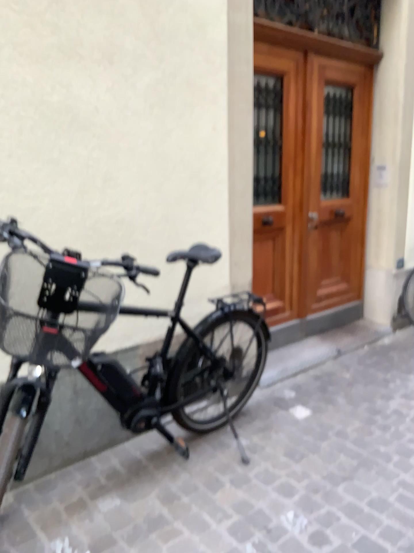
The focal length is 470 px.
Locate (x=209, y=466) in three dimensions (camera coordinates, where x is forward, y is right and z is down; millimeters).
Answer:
(2203, 6, 904)

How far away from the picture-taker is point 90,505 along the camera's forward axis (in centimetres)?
196

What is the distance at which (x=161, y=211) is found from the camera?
7.84ft

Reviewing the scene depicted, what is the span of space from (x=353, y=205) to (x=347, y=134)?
0.59 meters

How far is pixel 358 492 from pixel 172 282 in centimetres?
130

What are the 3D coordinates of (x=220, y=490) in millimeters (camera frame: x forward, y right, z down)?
(2043, 53, 942)

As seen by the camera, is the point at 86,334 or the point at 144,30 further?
the point at 144,30

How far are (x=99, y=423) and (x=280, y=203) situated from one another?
1.96 meters

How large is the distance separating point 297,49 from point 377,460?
2627mm

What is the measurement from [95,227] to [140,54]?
0.83 meters

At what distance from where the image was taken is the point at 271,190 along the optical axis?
3312 mm

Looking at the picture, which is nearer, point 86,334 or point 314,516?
point 86,334

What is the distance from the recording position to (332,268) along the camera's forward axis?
12.9 ft

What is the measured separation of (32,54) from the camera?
6.13 ft

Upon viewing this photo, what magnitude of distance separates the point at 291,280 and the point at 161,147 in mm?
1668

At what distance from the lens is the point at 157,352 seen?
7.18 feet

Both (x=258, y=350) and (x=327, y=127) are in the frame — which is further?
(x=327, y=127)

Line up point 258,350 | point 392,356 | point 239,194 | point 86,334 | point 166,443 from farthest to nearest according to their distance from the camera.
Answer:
point 392,356 → point 239,194 → point 258,350 → point 166,443 → point 86,334

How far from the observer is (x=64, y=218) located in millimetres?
2064

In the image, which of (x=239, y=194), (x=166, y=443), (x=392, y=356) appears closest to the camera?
(x=166, y=443)

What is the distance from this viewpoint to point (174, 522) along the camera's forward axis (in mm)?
1865

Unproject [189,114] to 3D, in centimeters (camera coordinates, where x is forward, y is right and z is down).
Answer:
(240, -9, -82)

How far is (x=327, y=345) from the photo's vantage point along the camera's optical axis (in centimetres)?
360
